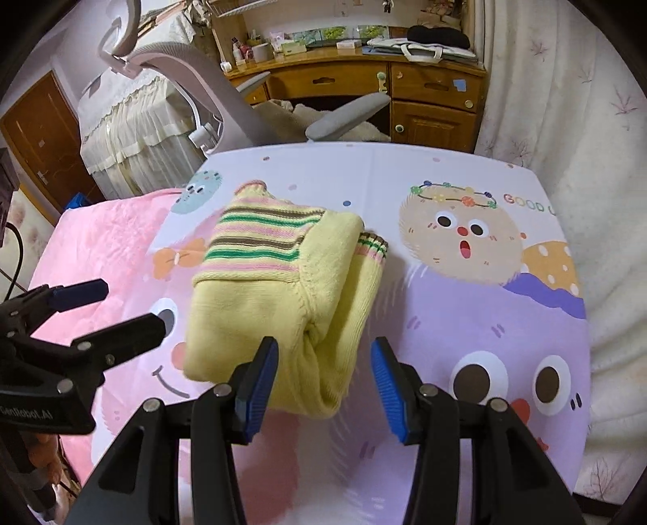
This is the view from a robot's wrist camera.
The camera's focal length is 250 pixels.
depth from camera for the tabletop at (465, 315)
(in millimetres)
222 millimetres
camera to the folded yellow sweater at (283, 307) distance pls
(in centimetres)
17.7 centimetres
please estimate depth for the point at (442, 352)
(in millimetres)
210 millimetres
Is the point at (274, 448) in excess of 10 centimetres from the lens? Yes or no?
yes
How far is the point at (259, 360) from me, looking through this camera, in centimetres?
9.7 centimetres
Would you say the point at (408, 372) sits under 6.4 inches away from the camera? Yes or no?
yes
